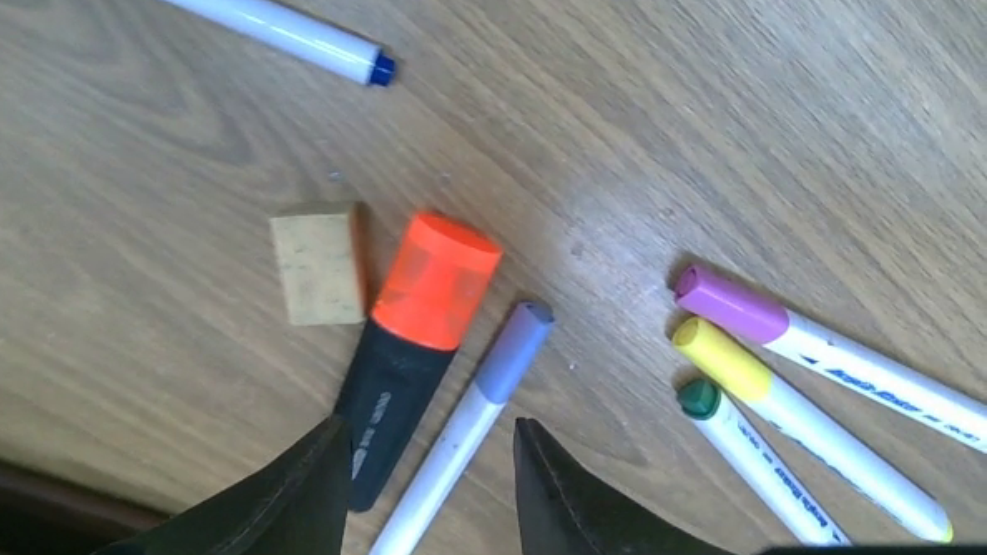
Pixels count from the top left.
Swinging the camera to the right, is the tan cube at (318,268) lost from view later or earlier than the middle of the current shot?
earlier
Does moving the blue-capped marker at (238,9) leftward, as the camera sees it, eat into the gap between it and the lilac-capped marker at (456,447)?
no
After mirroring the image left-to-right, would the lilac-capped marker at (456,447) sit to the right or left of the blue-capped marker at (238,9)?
left
